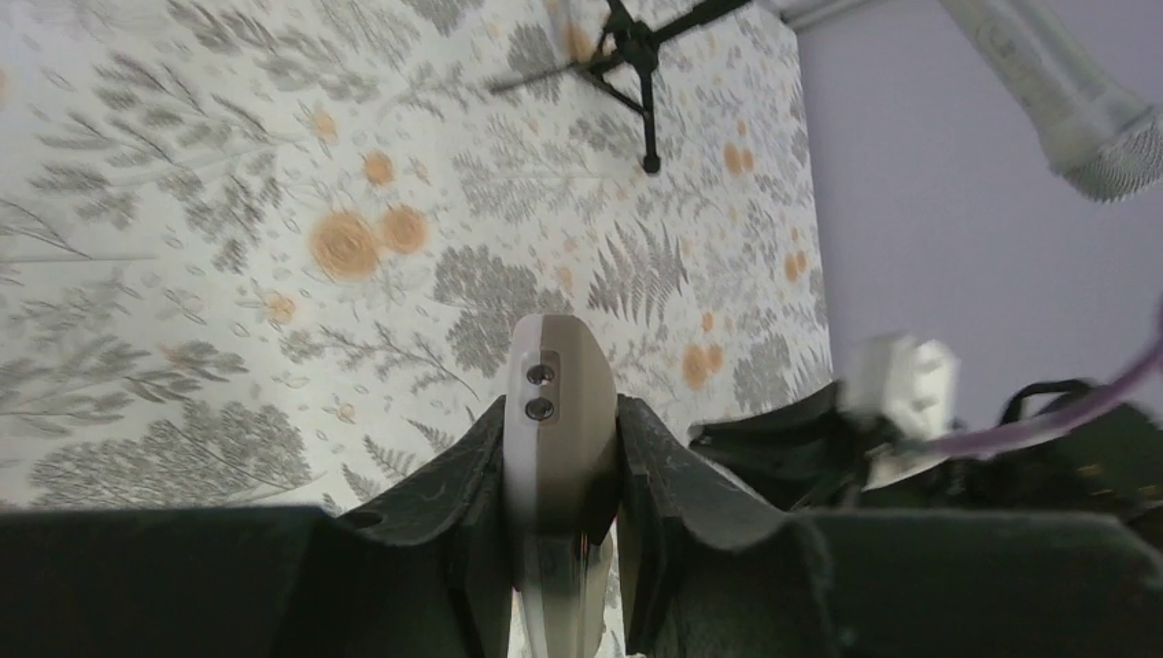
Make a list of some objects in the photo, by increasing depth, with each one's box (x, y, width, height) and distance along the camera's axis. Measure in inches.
1. gray microphone: [941, 0, 222, 203]; 12.1 in
2. black tripod: [491, 0, 259, 174]; 17.8 in

